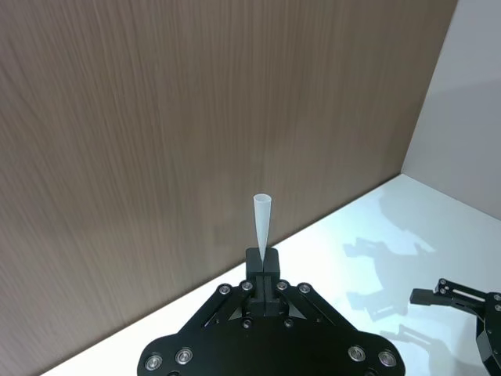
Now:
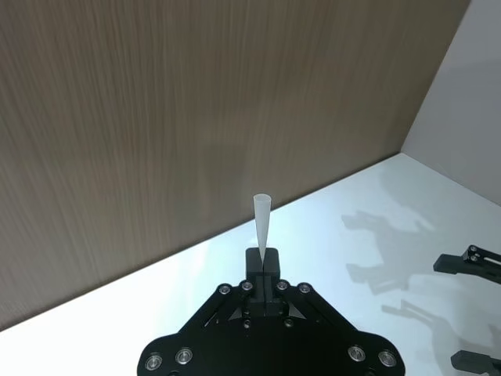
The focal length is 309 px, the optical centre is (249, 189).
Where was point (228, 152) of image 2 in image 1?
[228, 200]
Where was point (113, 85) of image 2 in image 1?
[125, 167]
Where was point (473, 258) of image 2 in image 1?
[442, 290]
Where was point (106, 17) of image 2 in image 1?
[115, 120]
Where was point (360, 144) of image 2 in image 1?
[357, 173]
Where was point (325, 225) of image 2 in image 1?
[326, 254]
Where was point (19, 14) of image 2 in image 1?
[52, 132]
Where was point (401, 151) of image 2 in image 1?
[402, 172]
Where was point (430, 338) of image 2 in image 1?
[427, 361]
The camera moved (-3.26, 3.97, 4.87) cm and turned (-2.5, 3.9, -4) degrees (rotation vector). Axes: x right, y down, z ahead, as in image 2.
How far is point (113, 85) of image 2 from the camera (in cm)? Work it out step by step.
Match in image 1: (125, 167)
Lens distortion: small
Corrected for the turn = (125, 167) rotated by (2.5, -3.9, 4) degrees = (102, 143)
Parallax in y = 143 - 85 = 58 px
Pixels from centre = 143 - 189 = -46 px
Depth = (focal length * move down - pixels from centre * move ahead) / parallax = (309 * 3.97 - (-46) * 4.87) / 58 = (1226.73 - (-224.02)) / 58 = 1450.75 / 58 = 25.0 cm
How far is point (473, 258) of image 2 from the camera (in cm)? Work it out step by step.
Match in image 1: (442, 290)
Lens distortion: small
Corrected for the turn = (442, 290) rotated by (2.5, -3.9, 4) degrees = (405, 284)
Parallax in x = 405 - 473 = -68 px
Pixels from centre = 405 - 249 = 156 px
Depth = (focal length * move right - pixels from centre * move ahead) / parallax = (309 * (-3.26) - 156 * 4.87) / (-68) = (-1007.34 - 759.72) / (-68) = -1767.06 / (-68) = 26.0 cm
